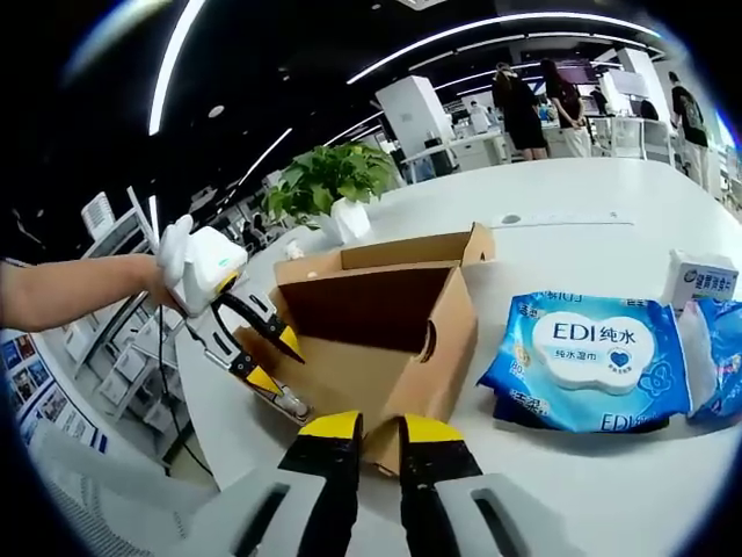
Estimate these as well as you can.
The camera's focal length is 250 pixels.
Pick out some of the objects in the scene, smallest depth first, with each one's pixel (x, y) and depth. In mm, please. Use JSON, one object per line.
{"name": "green potted plant", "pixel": [327, 188], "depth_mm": 581}
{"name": "white cabinet", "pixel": [555, 139], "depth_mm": 1781}
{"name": "white cabinet", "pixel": [471, 154], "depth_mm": 2578}

